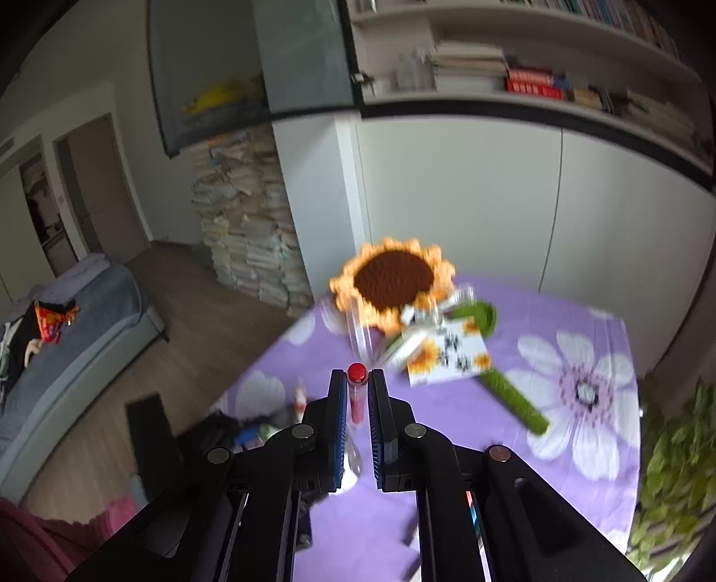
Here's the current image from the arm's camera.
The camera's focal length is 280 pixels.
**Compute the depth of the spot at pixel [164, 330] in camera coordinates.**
about 125.3 cm

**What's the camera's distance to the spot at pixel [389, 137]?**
about 59.9 cm

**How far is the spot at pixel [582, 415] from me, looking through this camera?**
about 24.5 cm

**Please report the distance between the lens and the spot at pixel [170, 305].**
about 157.6 cm

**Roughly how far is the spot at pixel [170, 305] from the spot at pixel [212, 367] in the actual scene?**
about 82.9 cm

